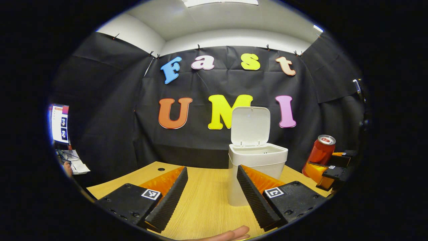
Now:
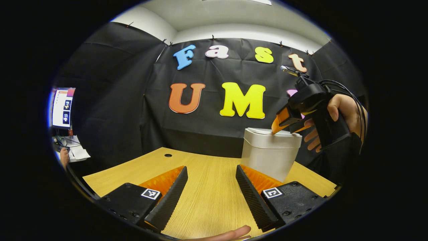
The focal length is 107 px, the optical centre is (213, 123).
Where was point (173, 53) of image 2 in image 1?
[160, 66]
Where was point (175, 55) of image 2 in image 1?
[162, 68]
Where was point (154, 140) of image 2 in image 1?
[148, 154]
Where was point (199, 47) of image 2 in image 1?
[185, 59]
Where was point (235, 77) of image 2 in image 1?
[221, 88]
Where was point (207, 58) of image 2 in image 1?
[193, 70]
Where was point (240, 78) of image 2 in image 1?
[227, 89]
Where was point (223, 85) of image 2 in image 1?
[210, 98]
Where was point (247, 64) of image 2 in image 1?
[233, 74]
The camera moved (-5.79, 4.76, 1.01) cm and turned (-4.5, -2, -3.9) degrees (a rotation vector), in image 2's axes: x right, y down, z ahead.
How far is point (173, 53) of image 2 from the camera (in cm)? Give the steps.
Match in image 1: (160, 66)
Lens distortion: too large to triangulate
Depth ≈ 80.9 cm
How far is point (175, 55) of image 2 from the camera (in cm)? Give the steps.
Match in image 1: (162, 68)
Lens distortion: too large to triangulate
Depth ≈ 80.7 cm
